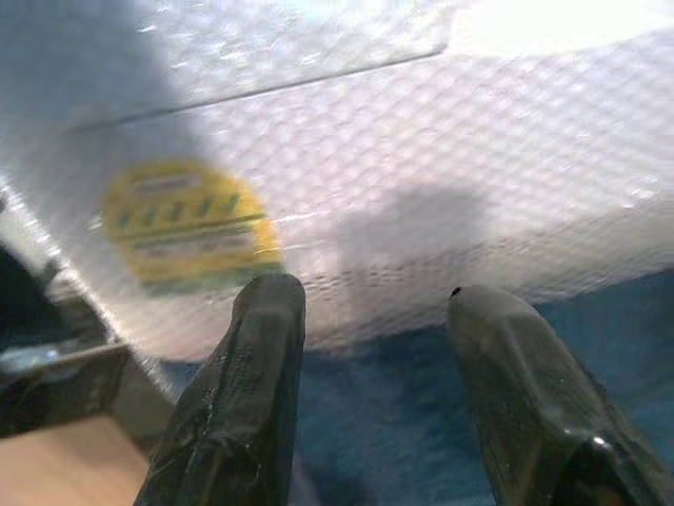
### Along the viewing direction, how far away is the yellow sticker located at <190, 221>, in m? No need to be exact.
Around 0.21 metres.

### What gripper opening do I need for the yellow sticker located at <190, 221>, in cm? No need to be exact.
Just about 8 centimetres.

